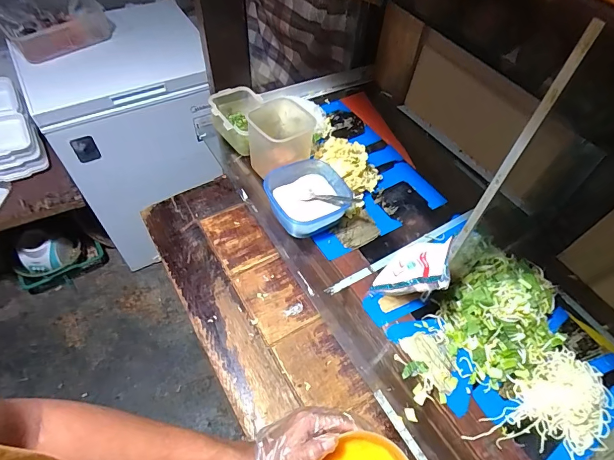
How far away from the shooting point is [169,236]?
2.517ft

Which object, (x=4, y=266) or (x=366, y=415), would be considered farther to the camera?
(x=4, y=266)

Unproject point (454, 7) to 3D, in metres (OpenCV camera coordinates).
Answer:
(0.208, -0.315, 0.530)

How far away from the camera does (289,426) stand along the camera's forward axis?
19.28 inches

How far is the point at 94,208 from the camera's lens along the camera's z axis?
4.405 feet

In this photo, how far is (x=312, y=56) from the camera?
1.170 m

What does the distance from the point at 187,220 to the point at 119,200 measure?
0.706 meters

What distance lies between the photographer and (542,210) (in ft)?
2.053

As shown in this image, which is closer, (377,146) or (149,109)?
(377,146)

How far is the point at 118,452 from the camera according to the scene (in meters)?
0.410

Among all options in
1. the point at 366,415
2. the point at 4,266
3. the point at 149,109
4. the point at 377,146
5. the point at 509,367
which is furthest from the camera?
the point at 4,266

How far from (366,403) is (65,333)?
4.577 feet

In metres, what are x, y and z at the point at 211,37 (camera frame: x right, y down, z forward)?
(-0.168, -0.342, 0.680)

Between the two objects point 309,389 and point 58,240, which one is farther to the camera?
point 58,240

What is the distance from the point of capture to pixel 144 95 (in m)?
1.147

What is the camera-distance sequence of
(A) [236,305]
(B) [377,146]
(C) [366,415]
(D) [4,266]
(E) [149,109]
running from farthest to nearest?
(D) [4,266] → (E) [149,109] → (B) [377,146] → (A) [236,305] → (C) [366,415]

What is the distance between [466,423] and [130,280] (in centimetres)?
154.6

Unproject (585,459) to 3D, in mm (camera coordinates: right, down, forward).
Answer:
(328, 271, 437)

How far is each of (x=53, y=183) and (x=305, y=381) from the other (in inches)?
45.02

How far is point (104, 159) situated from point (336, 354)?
1000 mm

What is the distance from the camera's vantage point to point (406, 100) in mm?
864

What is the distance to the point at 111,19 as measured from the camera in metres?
1.314

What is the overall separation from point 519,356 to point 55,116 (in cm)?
120.1
